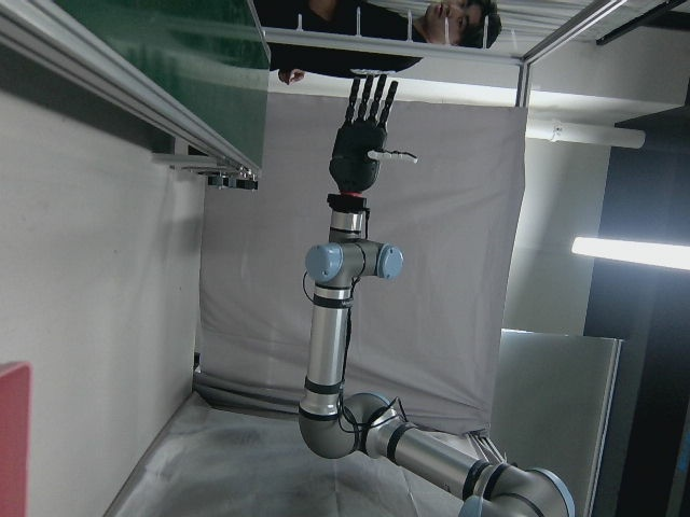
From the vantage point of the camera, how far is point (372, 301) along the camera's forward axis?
4.999ft

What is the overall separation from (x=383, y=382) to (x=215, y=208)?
0.74 meters

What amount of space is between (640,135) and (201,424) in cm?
332.0

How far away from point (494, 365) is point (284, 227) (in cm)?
78.1

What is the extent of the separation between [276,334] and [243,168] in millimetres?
671

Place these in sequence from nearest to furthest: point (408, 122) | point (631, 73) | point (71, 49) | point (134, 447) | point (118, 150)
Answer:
point (71, 49), point (118, 150), point (134, 447), point (408, 122), point (631, 73)

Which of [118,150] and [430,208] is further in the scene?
[430,208]

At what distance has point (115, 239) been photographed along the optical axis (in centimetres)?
87.3

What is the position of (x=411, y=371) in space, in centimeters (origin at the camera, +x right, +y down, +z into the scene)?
(20.0, 35.1, 154.6)

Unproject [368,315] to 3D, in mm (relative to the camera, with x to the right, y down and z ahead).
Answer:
(66, 174, 1526)

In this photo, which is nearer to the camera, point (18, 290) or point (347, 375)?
point (18, 290)

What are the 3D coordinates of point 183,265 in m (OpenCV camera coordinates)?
(-0.433, 0.019, 1.322)

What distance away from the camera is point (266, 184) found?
4.932ft

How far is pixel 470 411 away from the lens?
1569 mm

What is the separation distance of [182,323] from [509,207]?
39.65 inches

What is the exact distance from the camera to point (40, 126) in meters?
0.62

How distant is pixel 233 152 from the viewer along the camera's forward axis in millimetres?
850

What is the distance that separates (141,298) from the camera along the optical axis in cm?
102.6

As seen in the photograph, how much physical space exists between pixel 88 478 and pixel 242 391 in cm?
71.1

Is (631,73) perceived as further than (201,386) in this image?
Yes

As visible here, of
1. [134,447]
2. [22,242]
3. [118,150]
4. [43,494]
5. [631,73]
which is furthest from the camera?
[631,73]

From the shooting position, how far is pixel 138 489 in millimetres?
1023

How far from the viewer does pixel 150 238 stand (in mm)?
1048
